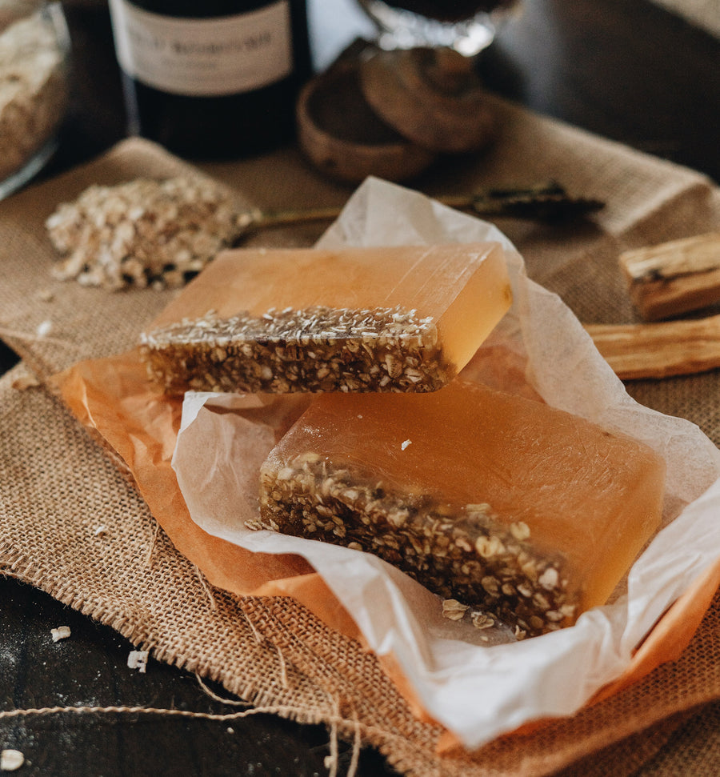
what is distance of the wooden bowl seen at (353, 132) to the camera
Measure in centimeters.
Approximately 41.3 cm.
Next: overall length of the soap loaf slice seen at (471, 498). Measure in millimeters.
It's about 88 mm long.
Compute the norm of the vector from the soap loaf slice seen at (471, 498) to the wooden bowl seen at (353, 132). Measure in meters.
Straight line: 0.158 m.
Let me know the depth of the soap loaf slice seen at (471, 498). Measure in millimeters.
Roughly 295 mm.
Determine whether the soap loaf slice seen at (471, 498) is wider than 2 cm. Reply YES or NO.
YES.
